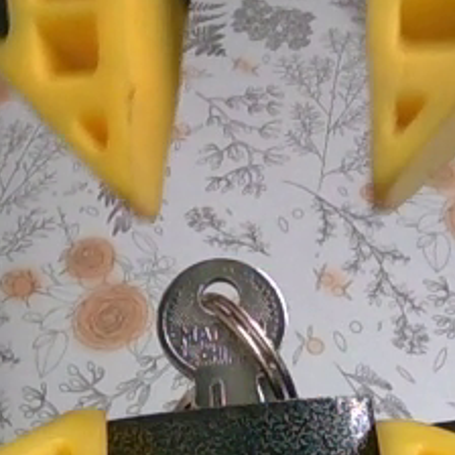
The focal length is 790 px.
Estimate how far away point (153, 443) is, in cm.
8.7
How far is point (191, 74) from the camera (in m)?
0.536
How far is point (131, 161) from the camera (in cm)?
12.8
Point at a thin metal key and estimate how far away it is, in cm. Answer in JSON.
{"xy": [220, 340], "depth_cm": 10.1}
